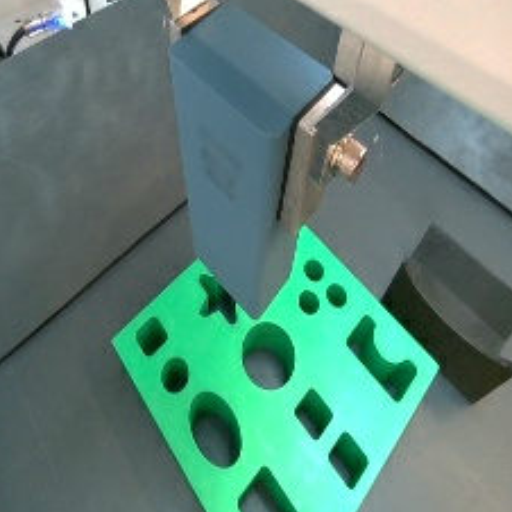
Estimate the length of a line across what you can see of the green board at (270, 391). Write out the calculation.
Actual size ≈ 22.9 cm
Opposite edges: (184, 471), (372, 297)
Size in pixels = √((372 − 184)² + (471 − 297)²) = 256 px
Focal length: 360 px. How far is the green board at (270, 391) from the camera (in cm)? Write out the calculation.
Depth = focal length × actual size ÷ size in pixels = 360 × 22.9 ÷ 256 = 32.2 cm
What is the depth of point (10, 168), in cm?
37.3
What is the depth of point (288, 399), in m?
0.33
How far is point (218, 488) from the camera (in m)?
0.29
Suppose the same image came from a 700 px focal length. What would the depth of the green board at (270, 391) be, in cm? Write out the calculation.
Depth = focal length × actual size ÷ size in pixels = 700 × 22.9 ÷ 256 = 62.6 cm
